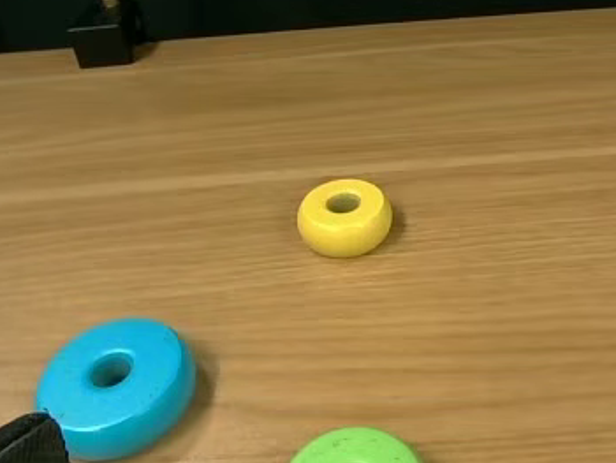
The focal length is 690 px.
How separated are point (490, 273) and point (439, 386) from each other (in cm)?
7.3

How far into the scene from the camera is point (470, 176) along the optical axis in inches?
15.53

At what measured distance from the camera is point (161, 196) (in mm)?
422

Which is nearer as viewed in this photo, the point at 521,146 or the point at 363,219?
the point at 363,219

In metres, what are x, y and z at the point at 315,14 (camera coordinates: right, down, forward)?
(0.009, -0.222, 0.696)

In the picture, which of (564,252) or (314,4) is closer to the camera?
(564,252)

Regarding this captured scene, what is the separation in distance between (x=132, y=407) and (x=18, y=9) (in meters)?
0.598

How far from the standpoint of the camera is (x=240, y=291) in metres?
0.344

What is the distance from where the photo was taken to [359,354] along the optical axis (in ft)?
0.987

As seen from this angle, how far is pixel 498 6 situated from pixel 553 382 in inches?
19.36

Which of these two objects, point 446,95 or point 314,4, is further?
point 314,4

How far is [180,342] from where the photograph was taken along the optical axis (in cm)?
29.8

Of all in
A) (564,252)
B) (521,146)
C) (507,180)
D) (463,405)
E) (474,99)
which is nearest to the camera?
(463,405)

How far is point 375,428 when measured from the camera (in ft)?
0.885

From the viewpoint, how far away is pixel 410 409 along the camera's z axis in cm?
27.4

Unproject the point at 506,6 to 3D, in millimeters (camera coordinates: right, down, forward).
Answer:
(198, -227, 659)

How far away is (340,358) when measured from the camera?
301 mm

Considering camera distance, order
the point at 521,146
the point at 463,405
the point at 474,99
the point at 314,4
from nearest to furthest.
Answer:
the point at 463,405 → the point at 521,146 → the point at 474,99 → the point at 314,4

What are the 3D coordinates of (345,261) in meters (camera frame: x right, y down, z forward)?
(0.020, 0.015, 0.351)

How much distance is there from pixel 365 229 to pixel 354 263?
1.9 cm

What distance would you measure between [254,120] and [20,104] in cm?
19.7

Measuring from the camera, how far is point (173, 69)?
0.569 m

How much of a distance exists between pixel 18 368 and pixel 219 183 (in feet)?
0.504
